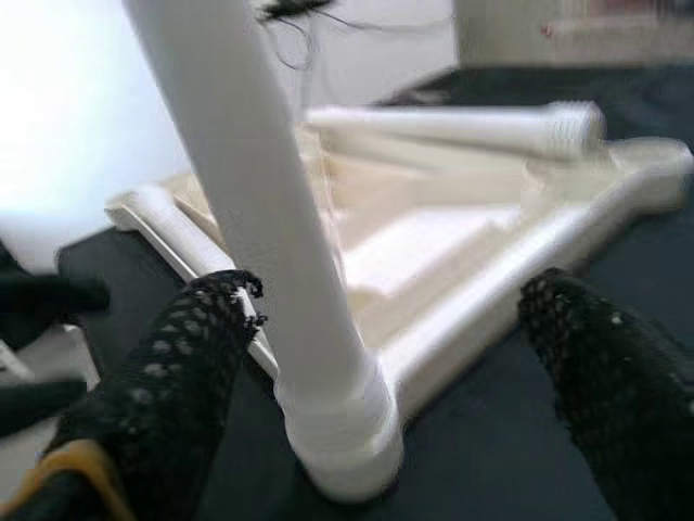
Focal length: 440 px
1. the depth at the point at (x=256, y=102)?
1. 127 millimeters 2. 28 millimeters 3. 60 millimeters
1
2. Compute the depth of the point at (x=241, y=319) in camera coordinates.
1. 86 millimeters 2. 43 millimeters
1
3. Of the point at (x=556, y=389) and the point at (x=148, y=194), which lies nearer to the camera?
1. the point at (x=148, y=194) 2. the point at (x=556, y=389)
2
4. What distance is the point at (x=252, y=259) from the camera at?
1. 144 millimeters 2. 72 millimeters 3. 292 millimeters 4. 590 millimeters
1
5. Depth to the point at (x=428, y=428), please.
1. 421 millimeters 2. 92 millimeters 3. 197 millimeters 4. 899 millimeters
3
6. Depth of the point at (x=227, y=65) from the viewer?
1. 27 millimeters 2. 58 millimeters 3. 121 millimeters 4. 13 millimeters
3
